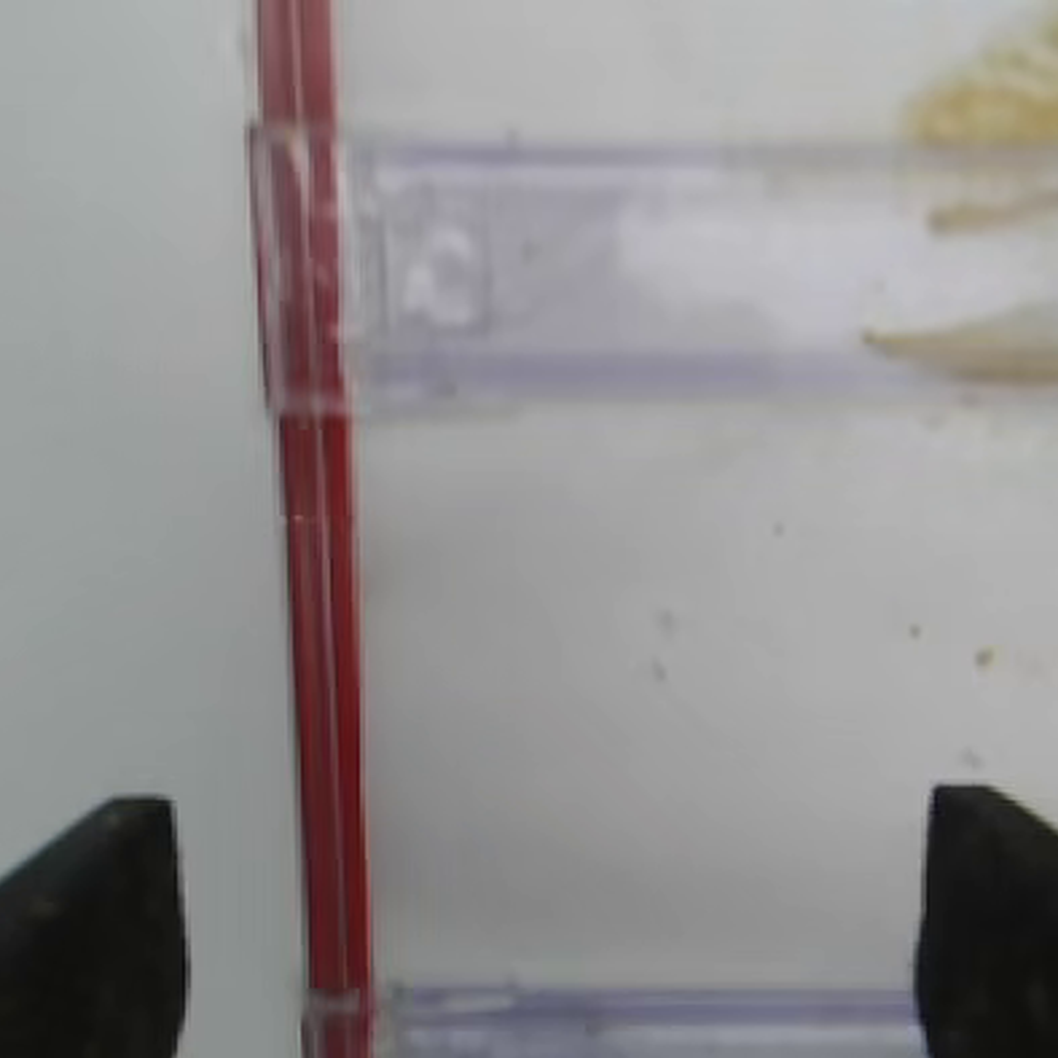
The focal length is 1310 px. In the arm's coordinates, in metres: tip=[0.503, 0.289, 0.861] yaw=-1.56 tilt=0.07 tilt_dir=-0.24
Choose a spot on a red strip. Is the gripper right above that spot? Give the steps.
Red strip: pixel (337, 1045)
Spot straight below the gripper: (535, 585)
Offset right in the picture ≈ -0.035 m
Offset up in the picture ≈ -0.086 m
Picture right, in the arm's axes = (cos(yaw), sin(yaw)) = (cos(-1.56), sin(-1.56)) = (0.011, -1.000)
Picture up, in the arm's axes = (-sin(yaw), cos(yaw)) = (1.000, 0.011)
Move = offset right × picture right + offset up × picture up = -0.035 × (0.011, -1.000) + (-0.086) × (1.000, 0.011) = (-0.086, 0.034) m
New position = tip + move = (0.503, 0.289) + (-0.086, 0.034) = (0.417, 0.323) m
Length of the move = √((-0.086)² + 0.034²) = 0.092 m
Lined up (within 0.02 m)? 0.092 ≥ 0.02, so no
